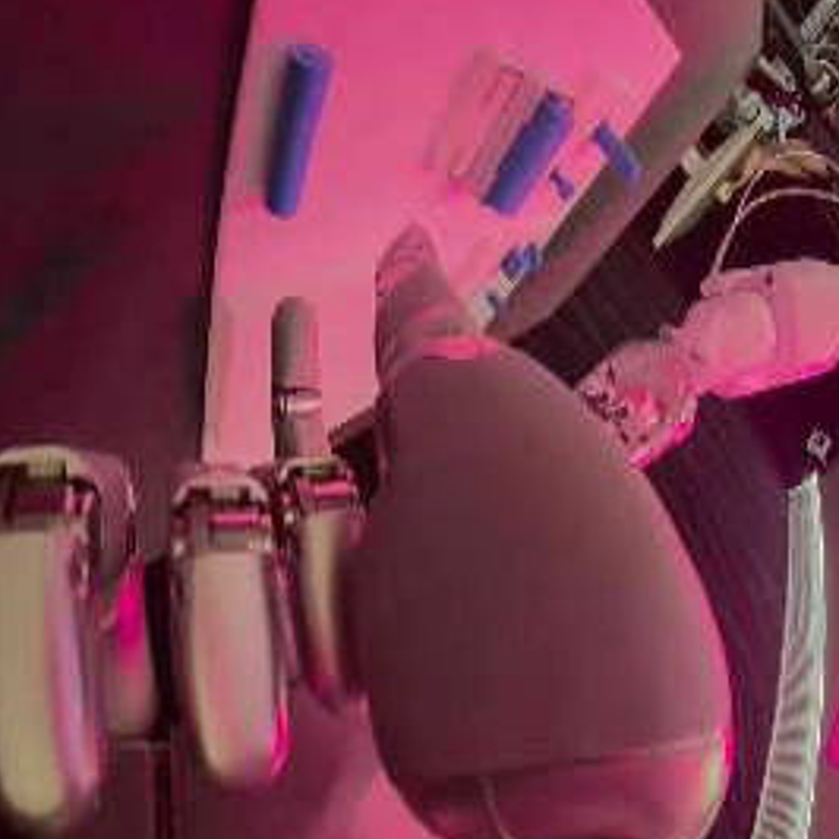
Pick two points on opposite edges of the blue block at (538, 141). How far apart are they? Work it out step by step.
Actual span: about 6.4 cm
Edges: (493, 209), (566, 99)
Span in the image = sqrt((566 - 493)^2 + (209 - 99)^2) = 132 px
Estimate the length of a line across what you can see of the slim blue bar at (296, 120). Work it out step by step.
Actual span: about 5.0 cm
Edges: (277, 216), (311, 46)
Span in the image = sqrt((311 - 277)^2 + (216 - 46)^2) = 173 px
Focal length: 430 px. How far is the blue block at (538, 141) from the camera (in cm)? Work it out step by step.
Distance from the camera = focal length * actual span / span in the image = 430 * 6.4 / 132 = 20.8 cm
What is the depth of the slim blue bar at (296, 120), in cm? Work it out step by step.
Distance from the camera = focal length * actual span / span in the image = 430 * 5.0 / 173 = 12.4 cm
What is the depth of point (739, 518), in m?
1.916
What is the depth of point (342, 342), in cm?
28.4
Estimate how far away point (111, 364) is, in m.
0.161
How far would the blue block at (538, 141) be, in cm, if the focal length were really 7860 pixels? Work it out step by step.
Distance from the camera = focal length * actual span / span in the image = 7860 * 6.4 / 132 = 381.1 cm
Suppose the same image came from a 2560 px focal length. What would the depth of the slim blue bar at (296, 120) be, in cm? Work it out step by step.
Distance from the camera = focal length * actual span / span in the image = 2560 * 5.0 / 173 = 74.0 cm
